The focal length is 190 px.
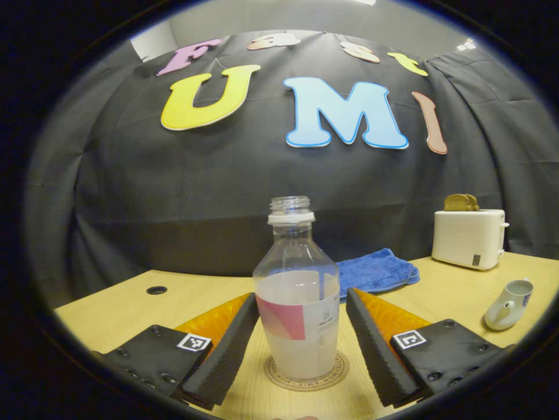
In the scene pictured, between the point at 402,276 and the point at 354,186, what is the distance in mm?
281

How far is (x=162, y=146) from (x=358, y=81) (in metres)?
0.700

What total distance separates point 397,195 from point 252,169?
0.409m

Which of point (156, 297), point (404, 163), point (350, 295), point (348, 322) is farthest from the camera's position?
point (404, 163)

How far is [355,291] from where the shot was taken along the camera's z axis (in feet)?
0.424

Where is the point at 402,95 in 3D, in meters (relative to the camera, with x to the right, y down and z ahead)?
(0.436, -0.493, 0.450)

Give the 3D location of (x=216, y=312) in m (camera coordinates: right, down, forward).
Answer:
(-0.047, 0.081, 0.107)

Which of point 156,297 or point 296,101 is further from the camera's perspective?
point 296,101

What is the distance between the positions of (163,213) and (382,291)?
2.038 ft

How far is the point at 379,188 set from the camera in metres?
0.448

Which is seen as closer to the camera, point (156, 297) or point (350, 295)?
point (350, 295)

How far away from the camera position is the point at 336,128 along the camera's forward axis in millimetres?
450

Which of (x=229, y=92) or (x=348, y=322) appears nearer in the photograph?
(x=348, y=322)

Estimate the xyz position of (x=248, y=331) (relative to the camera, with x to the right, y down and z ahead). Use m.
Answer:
(-0.025, 0.099, 0.107)

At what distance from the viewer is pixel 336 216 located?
0.454 metres

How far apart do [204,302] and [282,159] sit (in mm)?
422

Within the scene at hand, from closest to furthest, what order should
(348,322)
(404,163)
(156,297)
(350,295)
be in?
(350,295), (348,322), (156,297), (404,163)

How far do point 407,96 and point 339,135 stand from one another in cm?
40.4

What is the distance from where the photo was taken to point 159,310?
0.862 feet

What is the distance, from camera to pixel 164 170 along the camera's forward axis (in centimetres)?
48.8

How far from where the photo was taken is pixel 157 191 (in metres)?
0.489

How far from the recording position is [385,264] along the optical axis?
38.2 centimetres

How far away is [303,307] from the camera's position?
0.108 meters
